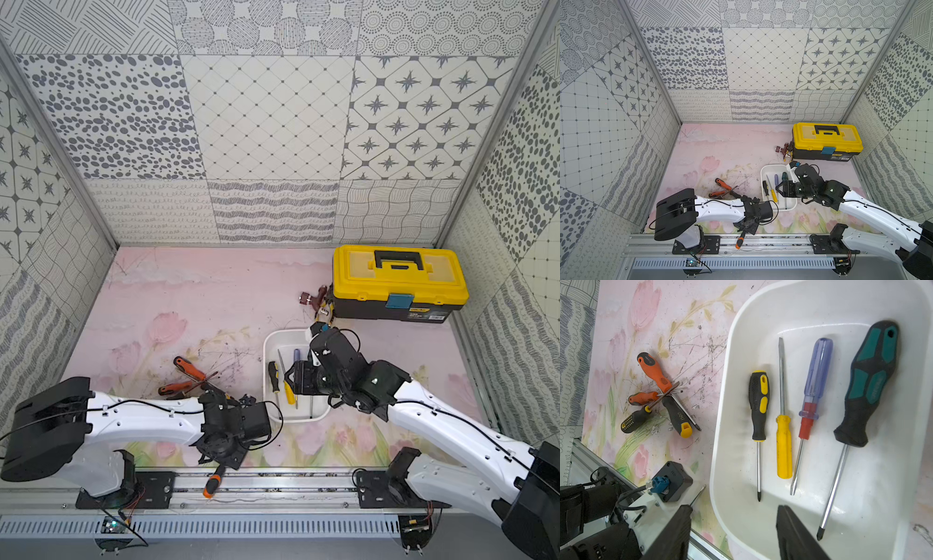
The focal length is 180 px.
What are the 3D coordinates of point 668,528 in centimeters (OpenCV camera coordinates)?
(-3.4, 4.3, 7.6)

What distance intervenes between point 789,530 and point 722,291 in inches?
12.54

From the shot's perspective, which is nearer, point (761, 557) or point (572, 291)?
point (761, 557)

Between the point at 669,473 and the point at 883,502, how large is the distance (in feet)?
0.681

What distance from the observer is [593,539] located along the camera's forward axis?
18.0 centimetres

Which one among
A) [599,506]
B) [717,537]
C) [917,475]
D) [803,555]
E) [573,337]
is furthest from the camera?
[573,337]

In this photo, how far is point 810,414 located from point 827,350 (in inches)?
2.55

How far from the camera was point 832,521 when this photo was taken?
20.8 centimetres

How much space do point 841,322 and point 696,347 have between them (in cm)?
22.0

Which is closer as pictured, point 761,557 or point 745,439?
point 761,557

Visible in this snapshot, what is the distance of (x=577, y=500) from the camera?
0.307 m

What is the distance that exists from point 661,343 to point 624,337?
150 millimetres

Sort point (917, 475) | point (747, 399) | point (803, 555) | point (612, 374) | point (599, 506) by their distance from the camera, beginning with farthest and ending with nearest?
1. point (612, 374)
2. point (599, 506)
3. point (747, 399)
4. point (917, 475)
5. point (803, 555)

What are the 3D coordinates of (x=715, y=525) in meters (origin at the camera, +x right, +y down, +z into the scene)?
(-0.049, 0.153, 0.283)

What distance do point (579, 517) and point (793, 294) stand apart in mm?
473

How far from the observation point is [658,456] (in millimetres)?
349

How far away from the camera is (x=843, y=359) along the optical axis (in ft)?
0.669

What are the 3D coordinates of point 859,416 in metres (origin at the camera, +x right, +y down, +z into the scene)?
(0.104, -0.003, 0.177)

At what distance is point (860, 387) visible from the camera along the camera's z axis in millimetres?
173

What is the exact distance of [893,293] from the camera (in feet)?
0.494

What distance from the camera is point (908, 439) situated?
0.448 feet

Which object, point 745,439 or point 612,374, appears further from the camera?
point 612,374

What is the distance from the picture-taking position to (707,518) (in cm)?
29.0
